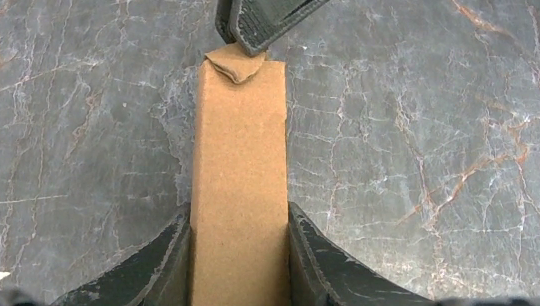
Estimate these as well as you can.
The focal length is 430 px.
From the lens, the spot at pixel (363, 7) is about 32 cm away.
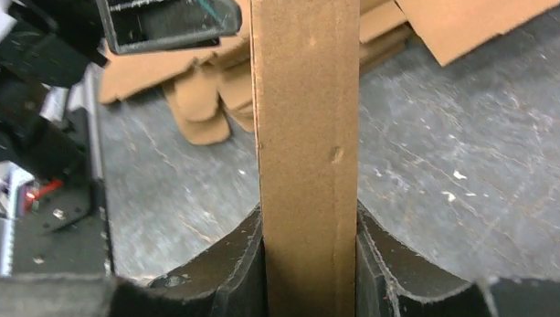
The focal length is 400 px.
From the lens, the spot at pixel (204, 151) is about 48 cm away.
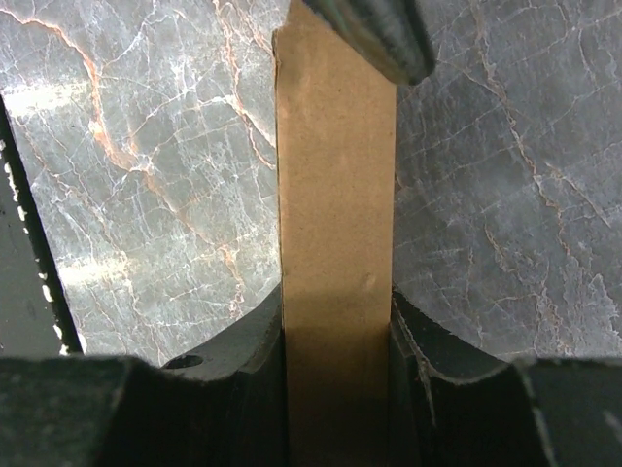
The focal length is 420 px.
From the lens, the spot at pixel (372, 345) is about 10 cm away.
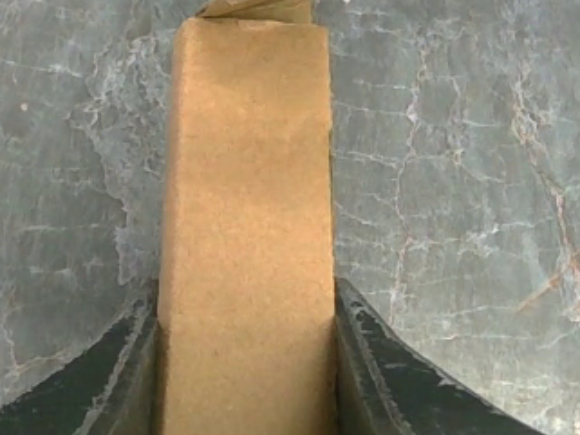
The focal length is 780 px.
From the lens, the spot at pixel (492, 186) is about 28 cm away.
